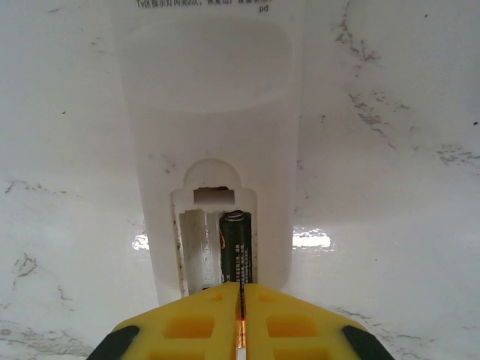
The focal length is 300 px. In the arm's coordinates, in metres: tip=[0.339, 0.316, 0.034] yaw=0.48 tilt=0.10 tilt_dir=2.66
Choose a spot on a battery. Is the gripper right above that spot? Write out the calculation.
Battery: at (238, 247)
Going straight down, the gripper lands at: (245, 253)
Error right in the image ≈ -0.002 m
Error up in the image ≈ 0.017 m
Image right, in the arm's axes = (cos(yaw), sin(yaw)) = (cos(0.48), sin(0.48)) = (0.887, 0.462)
Image up, in the arm's axes = (-sin(yaw), cos(yaw)) = (-0.462, 0.887)
Move = error right · image right + error up · image up = -0.002 · (0.887, 0.462) + 0.017 · (-0.462, 0.887) = (-0.010, 0.014) m
Target = tip + move = (0.339, 0.316) + (-0.010, 0.014) = (0.329, 0.330) m
Length of the move = √((-0.010)² + 0.014²) = 0.017 m
Lined up (within 0.02 m)? 0.017 < 0.02, so yes
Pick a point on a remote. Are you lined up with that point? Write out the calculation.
Remote: at (210, 90)
Going straight down, the gripper lands at: (245, 253)
Error right in the image ≈ -0.008 m
Error up in the image ≈ 0.063 m
Image right, in the arm's axes = (cos(yaw), sin(yaw)) = (cos(0.48), sin(0.48)) = (0.887, 0.462)
Image up, in the arm's axes = (-sin(yaw), cos(yaw)) = (-0.462, 0.887)
Move = error right · image right + error up · image up = -0.008 · (0.887, 0.462) + 0.063 · (-0.462, 0.887) = (-0.036, 0.052) m
Target = tip + move = (0.339, 0.316) + (-0.036, 0.052) = (0.303, 0.368) m
Length of the move = √((-0.036)² + 0.052²) = 0.063 m
Lined up (within 0.02 m)? 0.063 ≥ 0.02, so no
